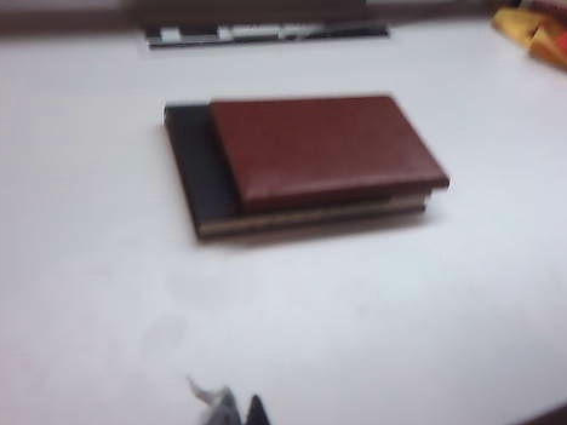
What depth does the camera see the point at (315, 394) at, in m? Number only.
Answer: 0.421
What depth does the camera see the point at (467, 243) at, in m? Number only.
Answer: 0.562
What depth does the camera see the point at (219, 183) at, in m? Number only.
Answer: 0.526
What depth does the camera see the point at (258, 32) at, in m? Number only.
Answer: 0.787
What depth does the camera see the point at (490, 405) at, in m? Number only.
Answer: 0.441
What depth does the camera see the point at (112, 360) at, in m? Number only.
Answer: 0.412
